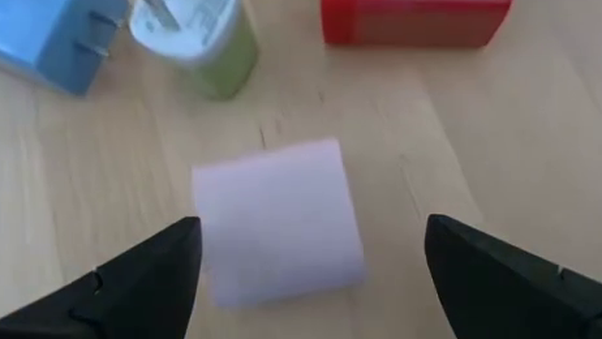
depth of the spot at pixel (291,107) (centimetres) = 14.9
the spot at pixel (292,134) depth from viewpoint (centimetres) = 14.7
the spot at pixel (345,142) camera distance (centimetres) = 14.4
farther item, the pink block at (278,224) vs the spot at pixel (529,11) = spot at pixel (529,11)
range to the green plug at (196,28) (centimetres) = 12.1
